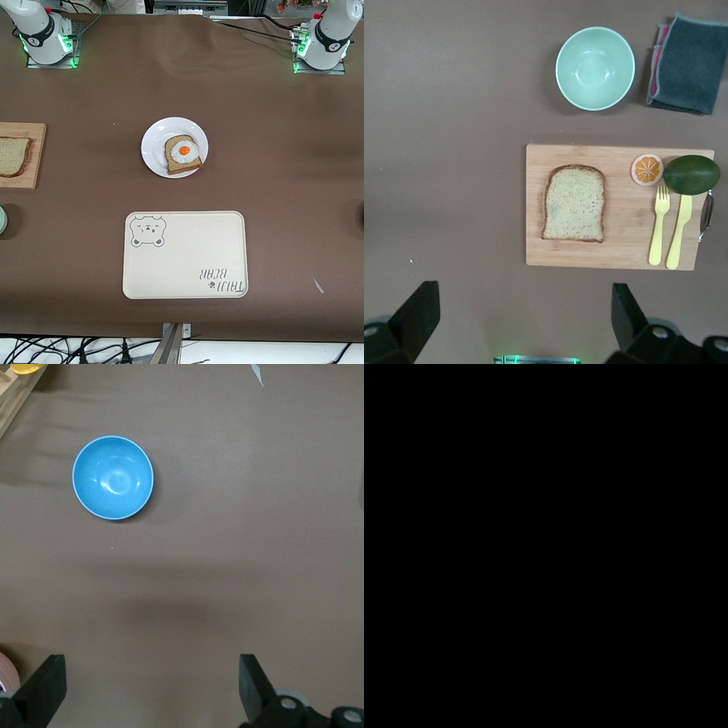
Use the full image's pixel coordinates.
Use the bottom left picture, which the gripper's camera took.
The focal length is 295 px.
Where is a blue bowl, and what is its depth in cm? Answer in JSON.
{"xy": [113, 477], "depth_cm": 52.1}
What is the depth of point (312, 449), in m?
0.510
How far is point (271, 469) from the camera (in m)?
0.518
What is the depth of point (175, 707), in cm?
59.9
